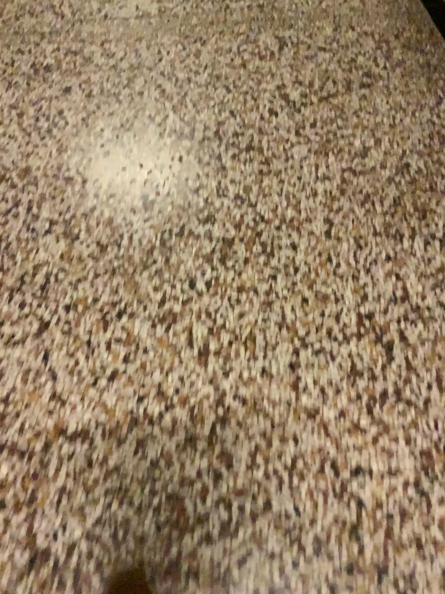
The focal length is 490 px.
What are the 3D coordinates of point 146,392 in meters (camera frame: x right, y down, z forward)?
(-0.17, 0.23, 1.14)

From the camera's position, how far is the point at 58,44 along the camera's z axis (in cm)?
178

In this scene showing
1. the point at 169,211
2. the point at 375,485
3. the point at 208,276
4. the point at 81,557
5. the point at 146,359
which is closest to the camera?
the point at 81,557

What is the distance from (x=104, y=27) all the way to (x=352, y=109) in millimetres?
972

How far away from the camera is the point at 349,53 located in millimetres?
1828

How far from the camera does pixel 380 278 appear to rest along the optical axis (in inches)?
52.0

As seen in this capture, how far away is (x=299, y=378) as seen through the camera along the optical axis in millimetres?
1170

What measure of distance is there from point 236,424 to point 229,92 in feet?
3.72

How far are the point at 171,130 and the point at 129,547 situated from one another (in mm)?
1187

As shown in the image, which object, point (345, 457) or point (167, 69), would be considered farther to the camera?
point (167, 69)

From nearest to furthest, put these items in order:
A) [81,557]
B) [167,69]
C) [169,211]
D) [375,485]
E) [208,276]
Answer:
[81,557], [375,485], [208,276], [169,211], [167,69]

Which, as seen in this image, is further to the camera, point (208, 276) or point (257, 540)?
point (208, 276)

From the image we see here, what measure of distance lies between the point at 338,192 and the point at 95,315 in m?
0.79

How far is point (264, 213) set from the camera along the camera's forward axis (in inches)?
55.7

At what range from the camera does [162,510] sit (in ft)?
3.32

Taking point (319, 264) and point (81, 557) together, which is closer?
point (81, 557)

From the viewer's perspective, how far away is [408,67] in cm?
181

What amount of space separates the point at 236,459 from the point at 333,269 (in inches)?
22.3

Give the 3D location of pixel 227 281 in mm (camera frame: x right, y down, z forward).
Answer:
(15, -27, 1298)

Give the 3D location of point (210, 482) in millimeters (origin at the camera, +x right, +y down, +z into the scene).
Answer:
(-23, 406, 1044)

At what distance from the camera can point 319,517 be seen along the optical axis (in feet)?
3.34

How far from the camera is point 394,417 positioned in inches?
44.5

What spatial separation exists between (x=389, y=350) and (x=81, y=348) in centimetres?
75
